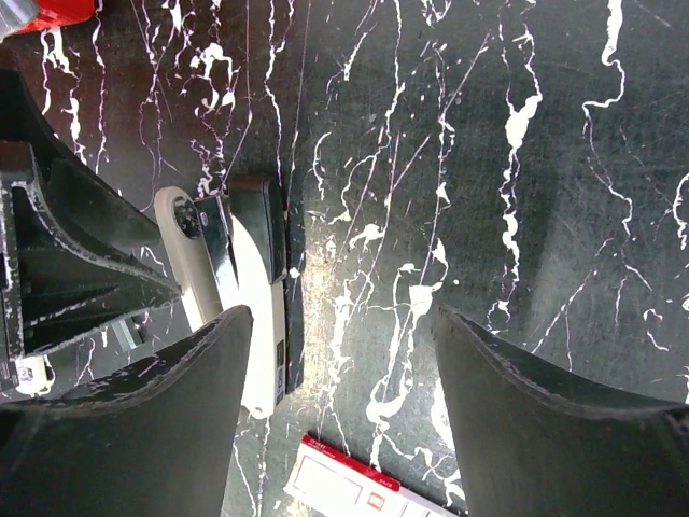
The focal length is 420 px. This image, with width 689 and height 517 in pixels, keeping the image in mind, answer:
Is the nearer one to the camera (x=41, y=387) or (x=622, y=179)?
(x=622, y=179)

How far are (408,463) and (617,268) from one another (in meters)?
0.165

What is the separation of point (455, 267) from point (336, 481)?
15.4cm

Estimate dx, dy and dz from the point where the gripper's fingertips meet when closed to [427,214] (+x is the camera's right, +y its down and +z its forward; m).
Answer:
(0.047, -0.047, 0.090)

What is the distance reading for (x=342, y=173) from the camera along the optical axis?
9.87 inches

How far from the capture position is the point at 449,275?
24.0 cm

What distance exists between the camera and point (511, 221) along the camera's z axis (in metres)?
0.227

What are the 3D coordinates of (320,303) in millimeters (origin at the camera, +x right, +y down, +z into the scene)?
(-18, 25, 265)

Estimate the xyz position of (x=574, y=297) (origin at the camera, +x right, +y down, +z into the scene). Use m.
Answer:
(0.120, 0.018, 0.223)

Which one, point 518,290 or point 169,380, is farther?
point 518,290

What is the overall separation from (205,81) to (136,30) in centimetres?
6.4

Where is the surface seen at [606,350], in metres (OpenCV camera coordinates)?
(0.137, 0.046, 0.222)

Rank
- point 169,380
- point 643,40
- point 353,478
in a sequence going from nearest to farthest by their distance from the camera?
point 169,380 < point 643,40 < point 353,478

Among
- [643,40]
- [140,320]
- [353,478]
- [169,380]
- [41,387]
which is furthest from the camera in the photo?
[41,387]

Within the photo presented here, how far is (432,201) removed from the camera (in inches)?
9.37

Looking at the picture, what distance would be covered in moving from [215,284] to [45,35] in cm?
22.6

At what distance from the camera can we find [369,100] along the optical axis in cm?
24.1

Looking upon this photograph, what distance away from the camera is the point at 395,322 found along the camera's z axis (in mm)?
253

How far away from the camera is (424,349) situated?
250mm

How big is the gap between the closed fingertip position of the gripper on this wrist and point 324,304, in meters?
0.116

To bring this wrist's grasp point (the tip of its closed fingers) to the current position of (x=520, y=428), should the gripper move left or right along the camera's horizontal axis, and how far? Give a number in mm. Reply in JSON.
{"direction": "right", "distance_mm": 33}

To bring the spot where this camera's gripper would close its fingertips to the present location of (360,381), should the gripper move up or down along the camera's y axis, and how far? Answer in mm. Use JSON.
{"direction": "down", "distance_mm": 55}

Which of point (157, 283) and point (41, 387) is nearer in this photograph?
point (157, 283)

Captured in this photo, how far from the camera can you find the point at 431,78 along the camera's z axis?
23.0 centimetres

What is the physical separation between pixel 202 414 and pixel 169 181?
22.7 cm

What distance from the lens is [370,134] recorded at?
0.243 metres

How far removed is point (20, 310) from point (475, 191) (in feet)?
0.720
